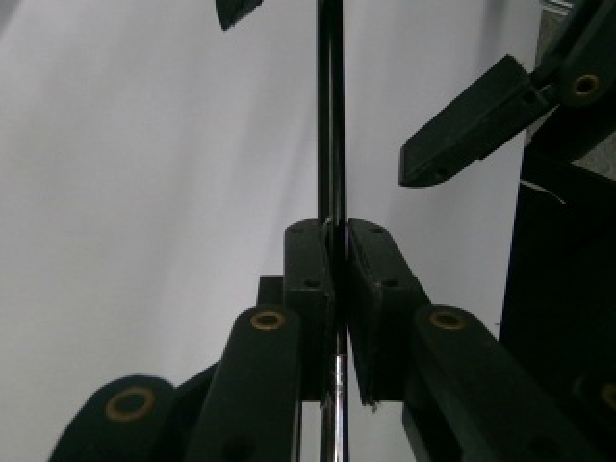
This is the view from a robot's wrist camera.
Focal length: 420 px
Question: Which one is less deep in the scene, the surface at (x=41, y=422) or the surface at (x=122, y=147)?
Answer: The surface at (x=41, y=422).

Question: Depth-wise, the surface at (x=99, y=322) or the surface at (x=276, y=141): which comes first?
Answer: The surface at (x=99, y=322).

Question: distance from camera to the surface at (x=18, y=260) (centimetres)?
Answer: Around 18.1cm.

